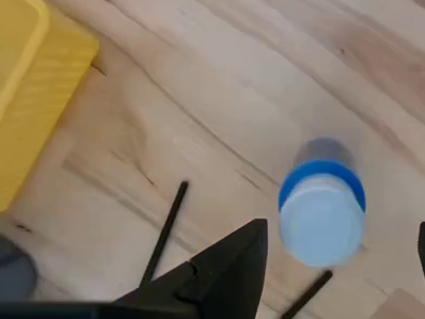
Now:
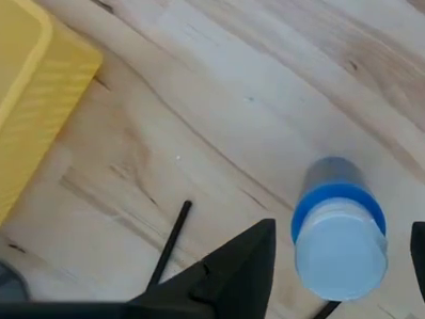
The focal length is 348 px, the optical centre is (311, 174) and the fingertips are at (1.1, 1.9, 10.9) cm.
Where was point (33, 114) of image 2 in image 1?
[34, 99]
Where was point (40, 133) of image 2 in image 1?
[41, 118]
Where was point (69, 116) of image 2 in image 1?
[69, 101]
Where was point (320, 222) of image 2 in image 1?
[303, 194]
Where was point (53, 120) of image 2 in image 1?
[54, 104]
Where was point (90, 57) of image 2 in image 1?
[86, 43]
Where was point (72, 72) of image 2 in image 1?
[69, 58]
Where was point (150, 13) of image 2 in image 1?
[144, 0]
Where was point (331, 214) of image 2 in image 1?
[314, 188]
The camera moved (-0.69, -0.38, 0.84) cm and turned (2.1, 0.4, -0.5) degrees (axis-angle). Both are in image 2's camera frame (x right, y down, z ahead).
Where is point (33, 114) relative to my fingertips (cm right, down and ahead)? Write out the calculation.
In image 1: (34, 99)
Lens distortion: small
With the camera's turn undone = (34, 99) rotated by (-2.1, -0.4, 0.5) degrees = (33, 109)
Disparity in y = 109 − 114 = -5 px, too small to triangulate
Estimated depth ≈ 15.7 cm
Right of the camera ≈ -12.7 cm
Down from the camera ≈ -2.8 cm
From the fingertips = (right, down, depth) − fingertips = (-12.7, -2.8, 15.7) − (1.1, 1.9, 10.9) = (-13.8, -4.7, 4.8) cm
Is that point where the fingertips would close? no
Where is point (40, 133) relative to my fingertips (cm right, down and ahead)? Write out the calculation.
In image 1: (41, 118)
Lens distortion: small
With the camera's turn undone = (41, 118) rotated by (-2.1, -0.4, 0.5) degrees = (39, 128)
Disparity in y = 128 − 133 = -5 px, too small to triangulate
Estimated depth ≈ 17.4 cm
Right of the camera ≈ -13.8 cm
Down from the camera ≈ -2.1 cm
From the fingertips = (right, down, depth) − fingertips = (-13.8, -2.1, 17.4) − (1.1, 1.9, 10.9) = (-14.9, -4.0, 6.5) cm
Is that point where the fingertips would close? no
